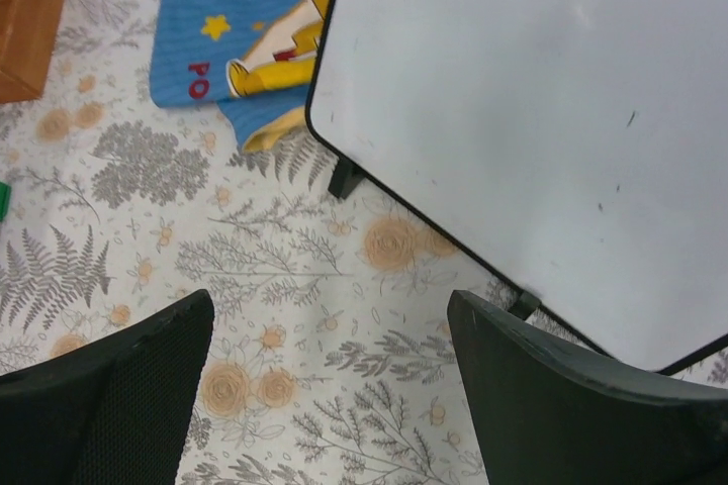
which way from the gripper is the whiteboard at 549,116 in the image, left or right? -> Right
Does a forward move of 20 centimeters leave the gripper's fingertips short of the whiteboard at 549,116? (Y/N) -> N
